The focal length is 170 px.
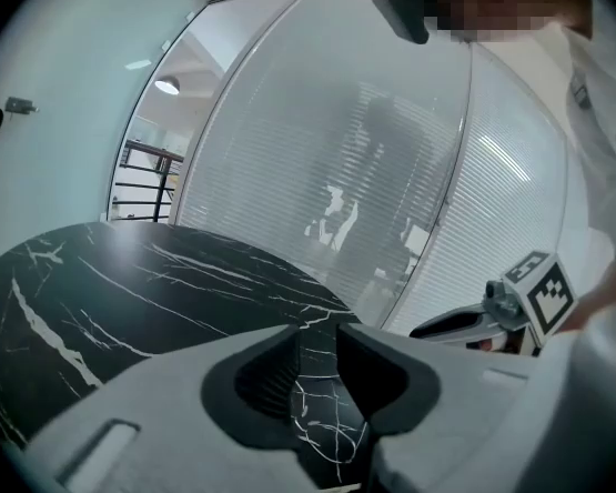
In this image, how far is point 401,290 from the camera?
2.072ft

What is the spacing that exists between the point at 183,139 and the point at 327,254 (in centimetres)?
475.2

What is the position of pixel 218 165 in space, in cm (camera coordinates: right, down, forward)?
(-39.4, -34.7, 64.8)

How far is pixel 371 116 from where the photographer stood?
1.754 ft

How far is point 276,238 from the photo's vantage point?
66.5 cm

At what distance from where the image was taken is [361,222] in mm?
611

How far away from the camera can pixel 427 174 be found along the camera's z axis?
54.2 centimetres

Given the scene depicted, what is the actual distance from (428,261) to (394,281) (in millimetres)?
170

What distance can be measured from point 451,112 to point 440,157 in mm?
253

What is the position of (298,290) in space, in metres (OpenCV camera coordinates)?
(-0.028, 0.119, 0.448)

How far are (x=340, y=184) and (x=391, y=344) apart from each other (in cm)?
60.5

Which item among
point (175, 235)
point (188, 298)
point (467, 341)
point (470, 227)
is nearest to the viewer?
point (467, 341)

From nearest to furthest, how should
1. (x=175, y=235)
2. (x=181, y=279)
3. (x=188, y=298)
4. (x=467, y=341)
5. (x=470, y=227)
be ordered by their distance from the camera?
(x=467, y=341)
(x=188, y=298)
(x=181, y=279)
(x=175, y=235)
(x=470, y=227)

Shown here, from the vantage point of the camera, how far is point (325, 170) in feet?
1.959

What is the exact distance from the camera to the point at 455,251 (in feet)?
1.855

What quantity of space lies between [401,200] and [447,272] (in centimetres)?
38.5

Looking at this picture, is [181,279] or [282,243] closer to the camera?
[181,279]

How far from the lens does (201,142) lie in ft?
2.080

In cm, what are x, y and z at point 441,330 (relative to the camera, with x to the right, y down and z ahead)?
(17.3, 11.2, 16.8)

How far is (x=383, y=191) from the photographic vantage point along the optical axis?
22.86 inches

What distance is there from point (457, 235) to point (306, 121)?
785mm

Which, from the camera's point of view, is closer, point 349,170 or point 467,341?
point 467,341

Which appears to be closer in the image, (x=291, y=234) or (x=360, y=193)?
(x=360, y=193)
